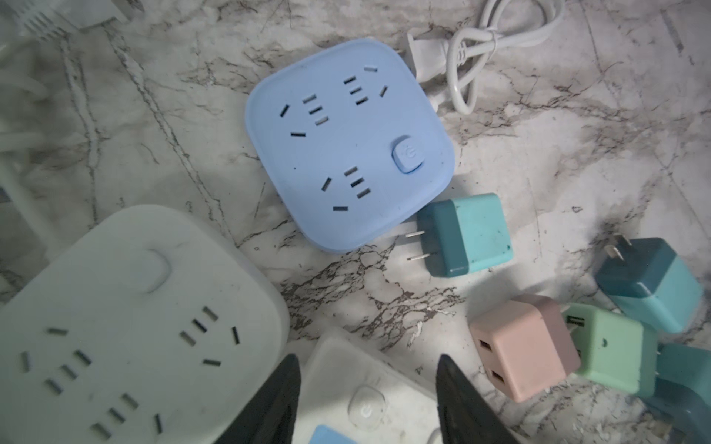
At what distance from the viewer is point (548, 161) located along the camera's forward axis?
18.8cm

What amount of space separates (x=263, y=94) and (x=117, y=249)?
9.3 cm

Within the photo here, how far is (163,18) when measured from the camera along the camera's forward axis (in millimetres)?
155

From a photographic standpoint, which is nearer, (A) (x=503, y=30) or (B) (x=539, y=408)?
(B) (x=539, y=408)

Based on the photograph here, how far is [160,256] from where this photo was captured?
0.11 m

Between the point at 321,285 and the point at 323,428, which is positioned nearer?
the point at 323,428

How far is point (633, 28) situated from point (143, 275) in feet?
1.32

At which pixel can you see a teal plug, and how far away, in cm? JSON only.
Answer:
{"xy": [466, 234], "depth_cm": 13.9}

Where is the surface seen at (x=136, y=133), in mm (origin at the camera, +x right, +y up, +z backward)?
(-133, 51, -143)

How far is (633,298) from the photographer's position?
0.16 meters

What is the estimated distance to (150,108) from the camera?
14.6 cm

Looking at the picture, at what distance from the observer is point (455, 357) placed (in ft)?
0.51

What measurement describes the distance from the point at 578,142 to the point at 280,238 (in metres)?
0.23

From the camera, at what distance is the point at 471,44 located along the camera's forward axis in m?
0.18

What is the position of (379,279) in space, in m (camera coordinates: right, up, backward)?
(0.008, -0.030, -0.155)

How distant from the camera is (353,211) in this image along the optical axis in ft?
0.42

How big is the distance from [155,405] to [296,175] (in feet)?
0.36

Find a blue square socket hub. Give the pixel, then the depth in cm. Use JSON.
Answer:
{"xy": [346, 141], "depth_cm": 13.1}

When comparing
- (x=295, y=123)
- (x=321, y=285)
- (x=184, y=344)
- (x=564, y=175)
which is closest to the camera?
(x=184, y=344)
